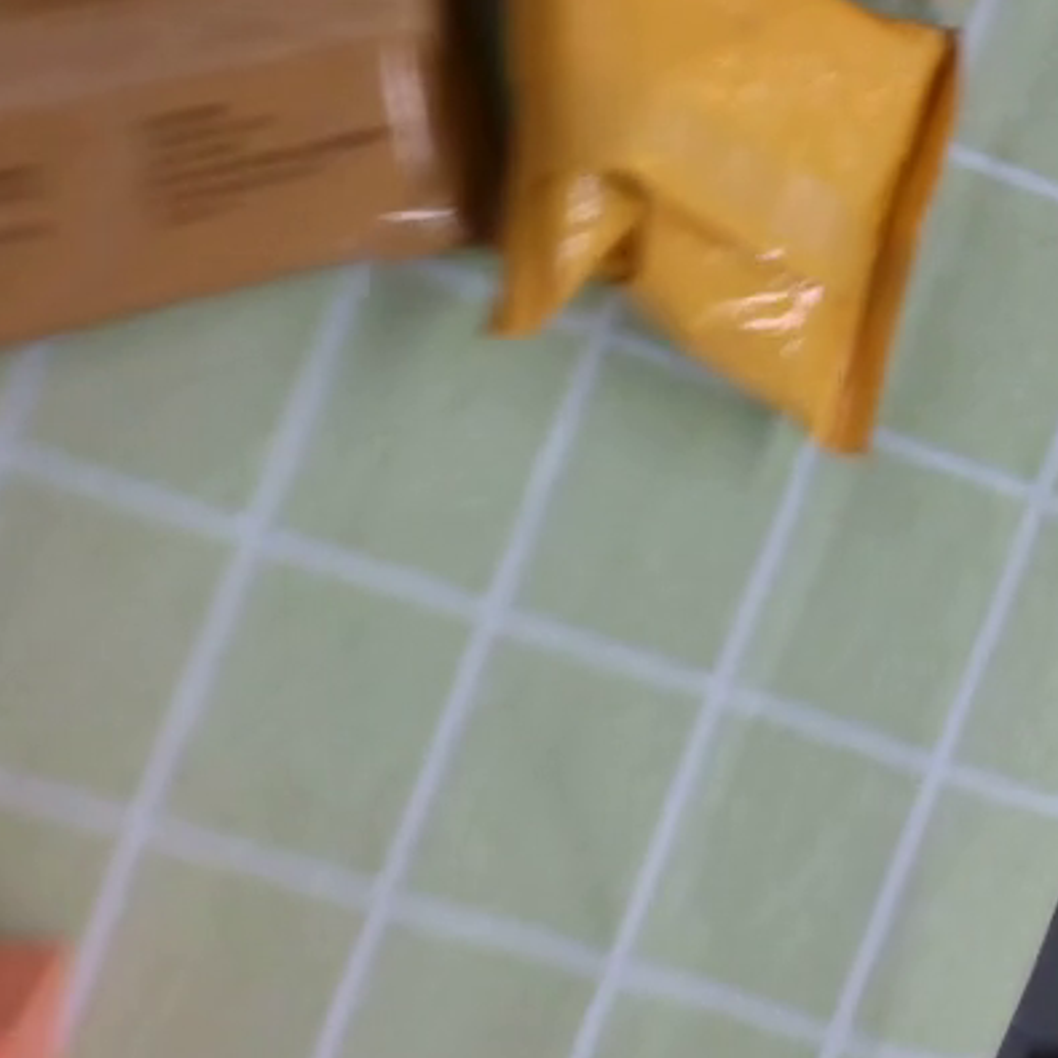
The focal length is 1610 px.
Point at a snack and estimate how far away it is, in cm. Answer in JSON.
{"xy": [732, 137], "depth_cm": 23.6}
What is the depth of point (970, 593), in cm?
27.6
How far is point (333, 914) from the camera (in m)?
0.261
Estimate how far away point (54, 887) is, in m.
0.253
